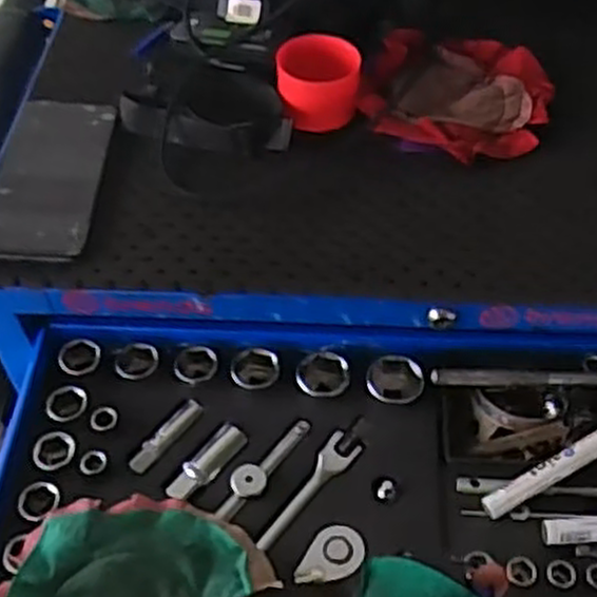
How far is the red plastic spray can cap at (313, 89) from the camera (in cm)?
64.7
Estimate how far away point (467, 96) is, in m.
0.655
